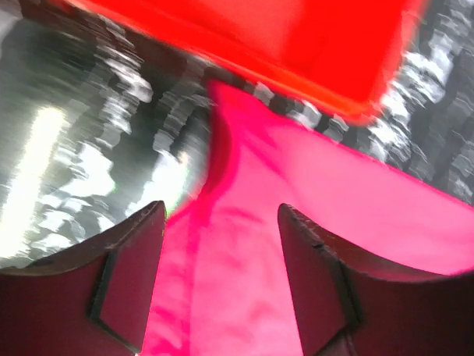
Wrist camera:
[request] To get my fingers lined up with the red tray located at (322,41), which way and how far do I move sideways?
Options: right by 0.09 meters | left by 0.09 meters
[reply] right by 0.09 meters
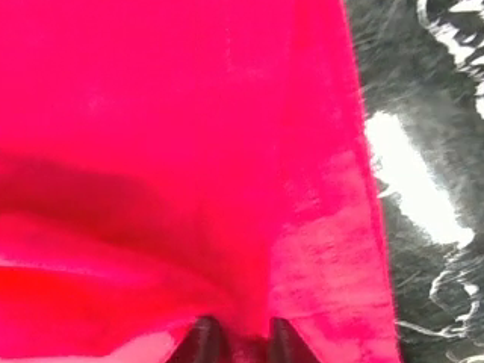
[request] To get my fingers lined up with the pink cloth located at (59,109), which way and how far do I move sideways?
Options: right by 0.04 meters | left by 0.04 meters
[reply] left by 0.04 meters
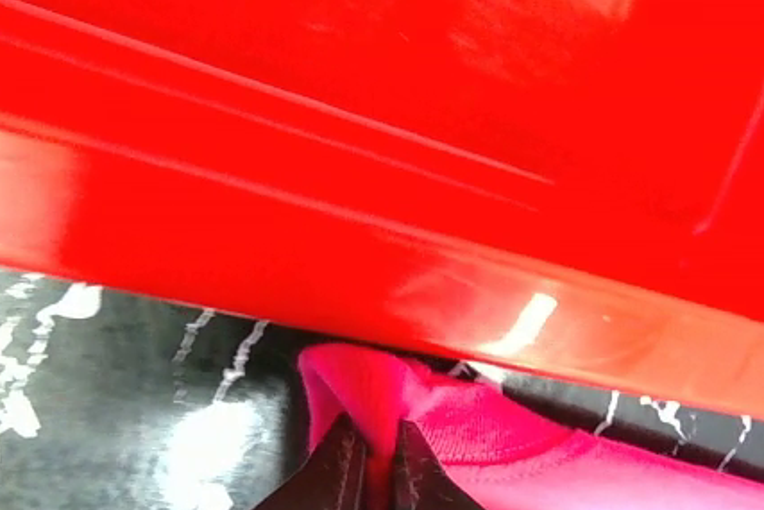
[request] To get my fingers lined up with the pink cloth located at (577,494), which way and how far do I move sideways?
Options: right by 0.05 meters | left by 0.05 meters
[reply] right by 0.05 meters
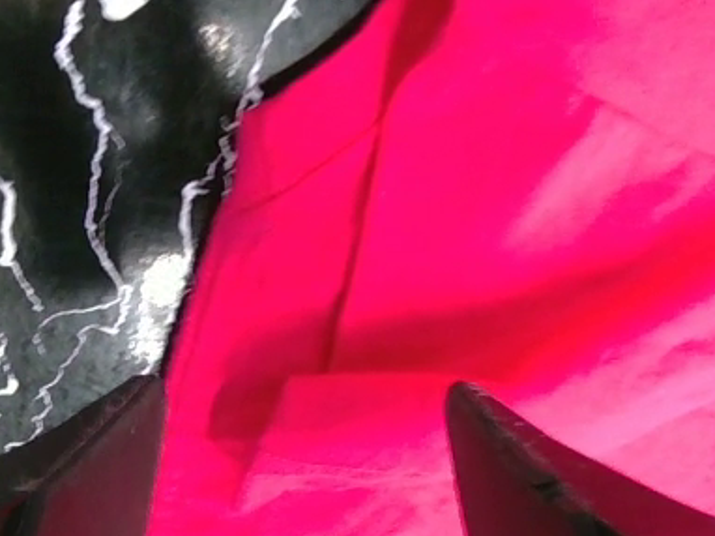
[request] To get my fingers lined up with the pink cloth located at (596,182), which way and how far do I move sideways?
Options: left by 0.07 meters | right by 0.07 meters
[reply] right by 0.07 meters
